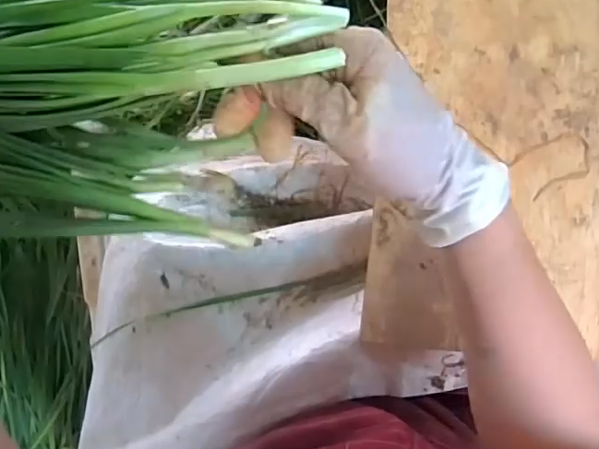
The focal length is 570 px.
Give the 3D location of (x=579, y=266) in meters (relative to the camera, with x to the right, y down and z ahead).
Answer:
(0.208, 0.031, 0.383)

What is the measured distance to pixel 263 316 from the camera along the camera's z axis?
444mm

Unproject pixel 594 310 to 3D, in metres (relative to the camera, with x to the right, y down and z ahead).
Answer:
(0.220, 0.063, 0.377)

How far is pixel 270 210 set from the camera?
0.50 meters

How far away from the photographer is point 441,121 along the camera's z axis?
234mm

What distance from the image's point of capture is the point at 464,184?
9.42 inches

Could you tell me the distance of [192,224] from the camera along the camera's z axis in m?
0.27

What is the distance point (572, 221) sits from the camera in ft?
1.28

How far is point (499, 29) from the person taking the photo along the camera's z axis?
421mm

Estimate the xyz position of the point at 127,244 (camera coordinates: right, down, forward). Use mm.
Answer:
(-140, 17, 450)

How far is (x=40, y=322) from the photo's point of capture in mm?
641

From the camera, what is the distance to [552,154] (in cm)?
39.9
